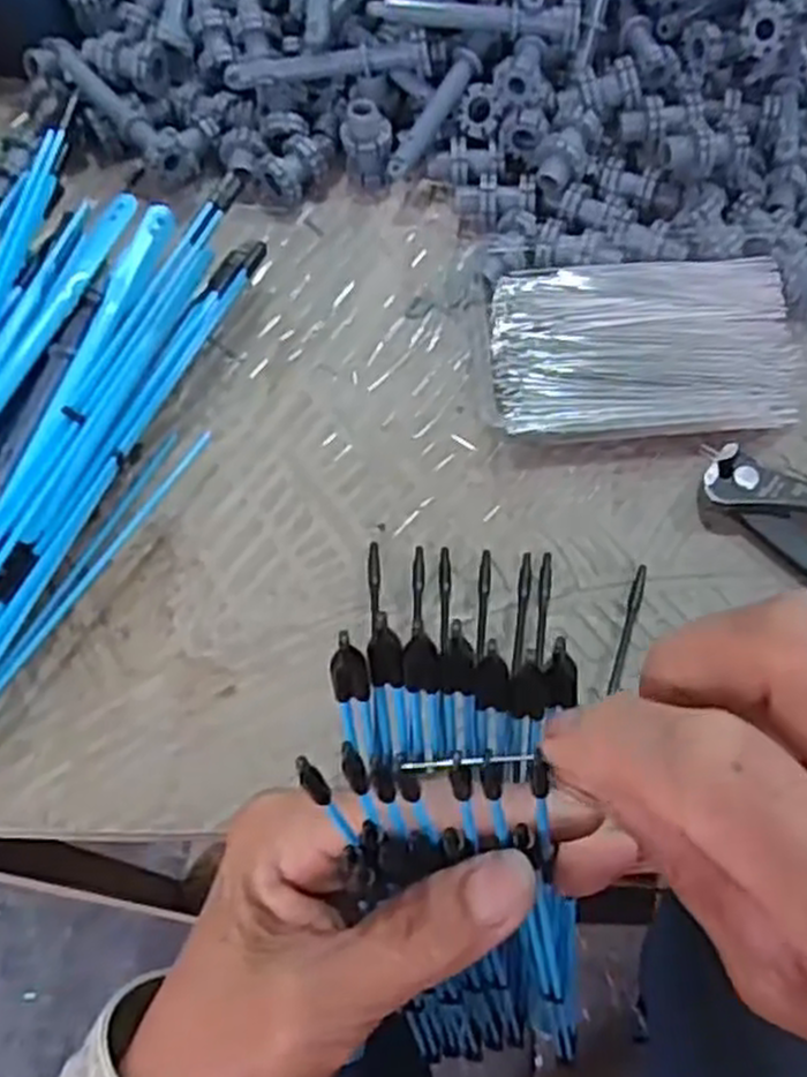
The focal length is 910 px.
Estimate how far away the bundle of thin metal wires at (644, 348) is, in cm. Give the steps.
Opposite edges: (491, 364), (800, 346)
Physical size ≈ 13.5 cm
Size in the image = √((800 - 491)² + (364 - 346)²) = 310 px
Depth = focal length · physical size / size in the image = 910 · 13.5 / 310 = 39.6 cm
